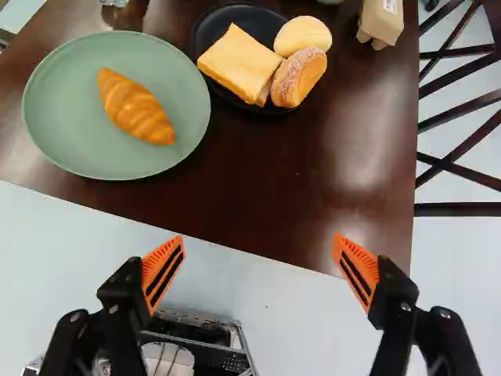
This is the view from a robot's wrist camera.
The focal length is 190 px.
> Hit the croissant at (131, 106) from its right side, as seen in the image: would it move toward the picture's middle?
No
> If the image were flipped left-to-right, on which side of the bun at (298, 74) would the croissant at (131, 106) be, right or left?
Right
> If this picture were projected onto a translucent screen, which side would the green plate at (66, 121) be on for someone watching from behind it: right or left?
Right
